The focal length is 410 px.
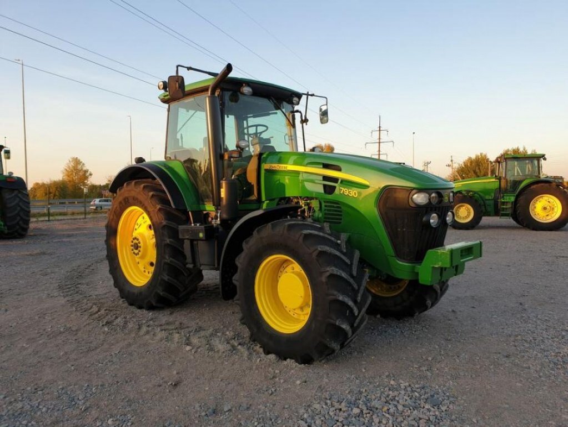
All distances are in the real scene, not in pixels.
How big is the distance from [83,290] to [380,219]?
4.16 metres

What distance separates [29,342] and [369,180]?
3.25 m

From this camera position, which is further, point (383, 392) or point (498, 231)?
point (498, 231)

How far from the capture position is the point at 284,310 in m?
3.44

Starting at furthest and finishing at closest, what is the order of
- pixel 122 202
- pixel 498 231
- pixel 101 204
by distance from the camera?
pixel 101 204 → pixel 498 231 → pixel 122 202

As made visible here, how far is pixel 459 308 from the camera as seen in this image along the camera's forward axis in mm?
4734

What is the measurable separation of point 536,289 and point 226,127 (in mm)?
4702

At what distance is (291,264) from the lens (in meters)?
3.36

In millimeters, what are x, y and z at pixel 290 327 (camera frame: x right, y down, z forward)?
(49, 904, 3293)

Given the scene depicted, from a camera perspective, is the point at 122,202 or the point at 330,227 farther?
the point at 122,202

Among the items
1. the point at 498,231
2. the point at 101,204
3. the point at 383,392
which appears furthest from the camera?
the point at 101,204

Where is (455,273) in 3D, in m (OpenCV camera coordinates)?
(1.40, 0.49, 3.39)

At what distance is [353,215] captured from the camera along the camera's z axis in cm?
351

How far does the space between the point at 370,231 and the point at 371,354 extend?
998mm

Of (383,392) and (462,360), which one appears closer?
(383,392)

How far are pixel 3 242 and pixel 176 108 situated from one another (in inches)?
315

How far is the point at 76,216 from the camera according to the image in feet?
73.6

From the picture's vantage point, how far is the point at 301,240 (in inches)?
121

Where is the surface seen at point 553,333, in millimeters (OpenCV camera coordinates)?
(2532, 1125, 3887)

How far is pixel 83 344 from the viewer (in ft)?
11.7

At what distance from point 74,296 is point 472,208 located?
12630mm

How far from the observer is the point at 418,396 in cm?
268

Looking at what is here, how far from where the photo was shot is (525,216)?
1316cm
